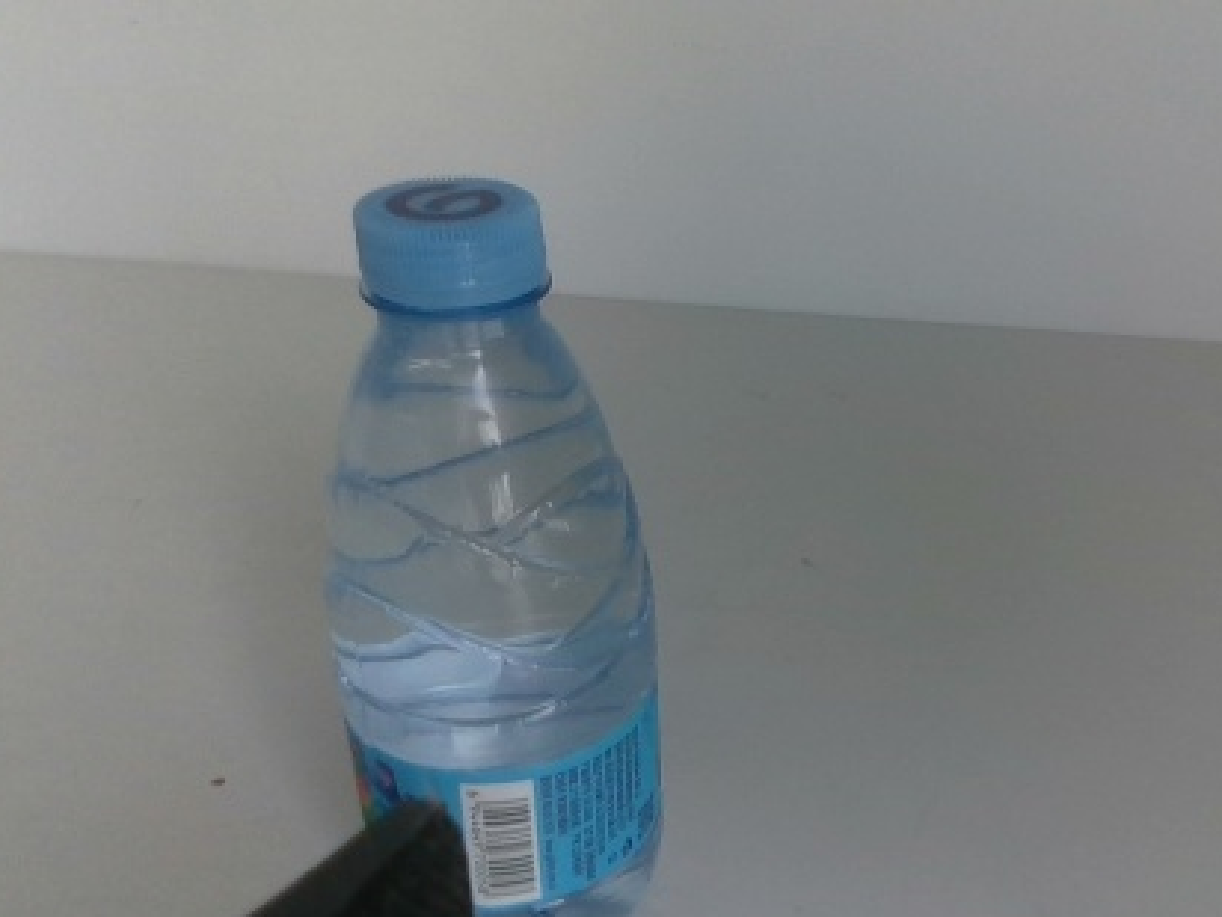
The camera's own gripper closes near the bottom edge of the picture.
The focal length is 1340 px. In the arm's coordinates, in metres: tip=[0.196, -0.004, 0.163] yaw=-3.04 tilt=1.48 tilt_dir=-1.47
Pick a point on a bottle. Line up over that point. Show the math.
Bottle: at (487, 580)
Spot straight below the gripper: below the picture
Offset right in the picture ≈ -0.065 m
Offset up in the picture ≈ 0.121 m
Picture right, in the arm's axes = (cos(yaw), sin(yaw)) = (cos(-3.04), sin(-3.04)) = (-0.995, -0.101)
Picture up, in the arm's axes = (-sin(yaw), cos(yaw)) = (0.101, -0.995)
Move = offset right * picture right + offset up * picture up = -0.065 * (-0.995, -0.101) + 0.121 * (0.101, -0.995) = (0.077, -0.114) m
Goal = tip + move = (0.196, -0.004) + (0.077, -0.114) = (0.273, -0.118) m
Length of the move = sqrt(0.077^2 + (-0.114)^2) = 0.138 m
Lined up before the move (within 0.02 m)? 0.138 >= 0.02, so no
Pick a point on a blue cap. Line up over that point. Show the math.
Blue cap: at (452, 256)
Spot straight below the gripper: below the picture
Offset right in the picture ≈ -0.065 m
Offset up in the picture ≈ 0.119 m
Picture right, in the arm's axes = (cos(yaw), sin(yaw)) = (cos(-3.04), sin(-3.04)) = (-0.995, -0.101)
Picture up, in the arm's axes = (-sin(yaw), cos(yaw)) = (0.101, -0.995)
Move = offset right * picture right + offset up * picture up = -0.065 * (-0.995, -0.101) + 0.119 * (0.101, -0.995) = (0.077, -0.112) m
Goal = tip + move = (0.196, -0.004) + (0.077, -0.112) = (0.273, -0.116) m
Length of the move = sqrt(0.077^2 + (-0.112)^2) = 0.136 m
Lined up before the move (within 0.02 m)? 0.136 >= 0.02, so no
